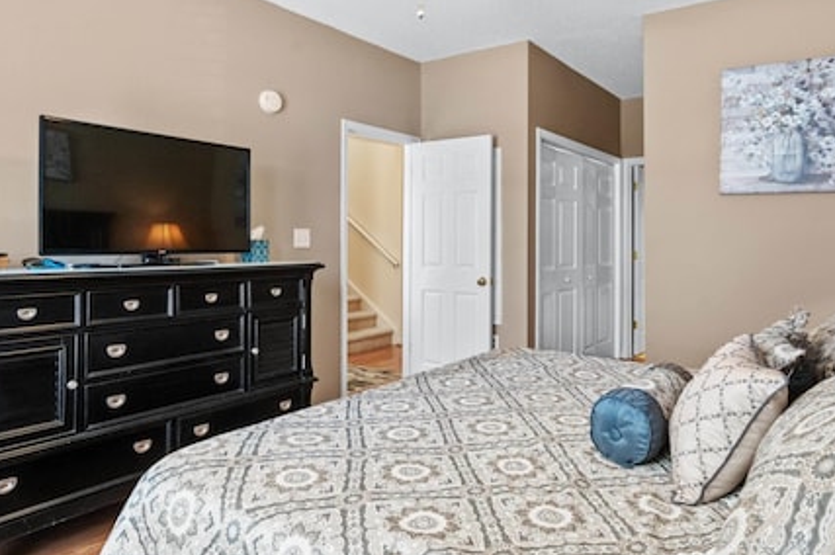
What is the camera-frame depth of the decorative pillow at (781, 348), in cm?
157.1
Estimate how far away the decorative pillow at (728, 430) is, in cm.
121.3
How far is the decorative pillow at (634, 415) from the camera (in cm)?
141.0
